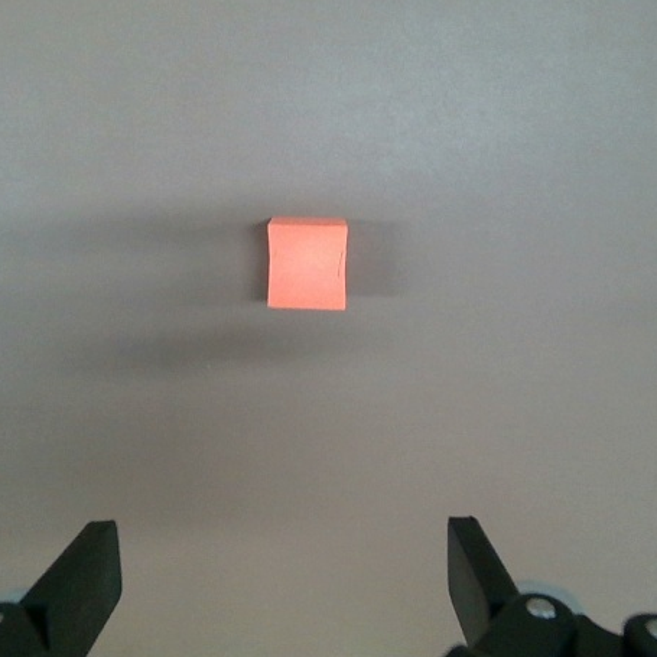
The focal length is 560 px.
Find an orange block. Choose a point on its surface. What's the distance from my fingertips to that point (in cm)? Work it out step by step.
Where the fingertips would meet: pixel (284, 527), depth ≈ 16.4 cm
Orange block: pixel (306, 246), depth ≈ 41.4 cm
Ahead = object depth − fingertip depth = 41.4 − 16.4 = 25.0 cm
Right of the fingertips ≈ 0.0 cm
Down from the fingertips ≈ -11.7 cm
Straight-line distance = √(ahead² + right² + down²) = √(25.0² + 0.0² + (-11.7)²) = 27.6 cm
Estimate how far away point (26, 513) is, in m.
0.535
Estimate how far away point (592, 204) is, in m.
0.452
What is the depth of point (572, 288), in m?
0.471
